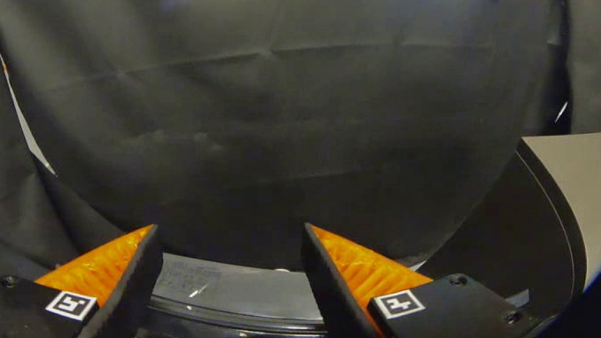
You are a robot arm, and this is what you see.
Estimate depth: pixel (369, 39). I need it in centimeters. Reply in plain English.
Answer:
53.5 centimeters from the camera.
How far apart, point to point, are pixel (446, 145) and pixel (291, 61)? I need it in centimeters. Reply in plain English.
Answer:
It's about 49.8 centimeters.
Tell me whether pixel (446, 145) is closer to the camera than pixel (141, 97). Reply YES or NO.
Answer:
NO.
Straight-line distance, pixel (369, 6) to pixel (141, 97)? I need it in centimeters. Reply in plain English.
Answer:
Somewhere around 52.2 centimeters.
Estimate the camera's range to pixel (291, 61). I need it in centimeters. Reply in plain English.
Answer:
About 53.4 centimeters.
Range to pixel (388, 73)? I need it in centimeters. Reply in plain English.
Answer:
The camera is 58.6 centimeters from pixel (388, 73).
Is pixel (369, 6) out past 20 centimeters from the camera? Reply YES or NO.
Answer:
YES.
